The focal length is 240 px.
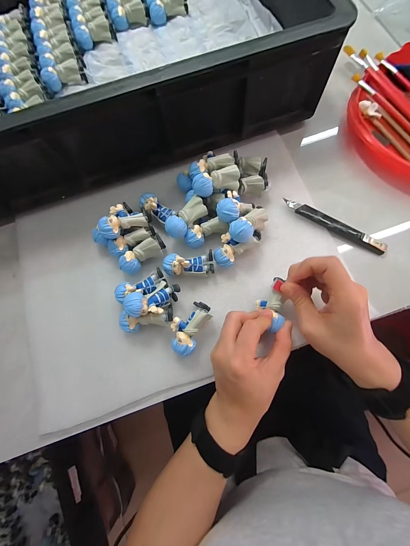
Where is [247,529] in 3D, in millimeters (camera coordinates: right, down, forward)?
(39, 233, 217)

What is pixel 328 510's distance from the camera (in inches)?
8.77

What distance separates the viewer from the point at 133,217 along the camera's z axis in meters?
0.291

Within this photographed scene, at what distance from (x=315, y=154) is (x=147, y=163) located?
25.1cm

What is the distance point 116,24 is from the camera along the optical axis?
388 mm

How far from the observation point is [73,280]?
12.32 inches

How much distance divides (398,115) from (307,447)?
1.635ft

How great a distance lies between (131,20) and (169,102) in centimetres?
26.1

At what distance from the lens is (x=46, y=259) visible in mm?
322

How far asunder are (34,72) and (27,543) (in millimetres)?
1063

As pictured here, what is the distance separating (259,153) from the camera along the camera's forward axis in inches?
13.85

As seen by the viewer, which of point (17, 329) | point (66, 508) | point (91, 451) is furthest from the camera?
point (91, 451)

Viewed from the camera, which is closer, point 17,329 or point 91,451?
point 17,329

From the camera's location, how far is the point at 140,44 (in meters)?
0.383

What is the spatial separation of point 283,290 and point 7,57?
20.98 inches

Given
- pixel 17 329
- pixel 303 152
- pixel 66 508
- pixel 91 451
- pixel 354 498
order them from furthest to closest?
pixel 91 451, pixel 66 508, pixel 303 152, pixel 17 329, pixel 354 498

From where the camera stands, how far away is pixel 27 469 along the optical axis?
2.156ft

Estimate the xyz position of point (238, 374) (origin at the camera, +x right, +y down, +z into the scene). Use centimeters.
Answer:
(3.0, 9.2, 21.6)

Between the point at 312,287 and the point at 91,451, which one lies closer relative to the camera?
the point at 312,287

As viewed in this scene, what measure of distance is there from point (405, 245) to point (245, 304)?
22.0 centimetres

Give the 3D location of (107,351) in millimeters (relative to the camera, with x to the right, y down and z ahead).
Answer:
(-118, 95, 286)

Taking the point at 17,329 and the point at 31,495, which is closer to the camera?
the point at 17,329

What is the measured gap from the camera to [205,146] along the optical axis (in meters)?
0.345
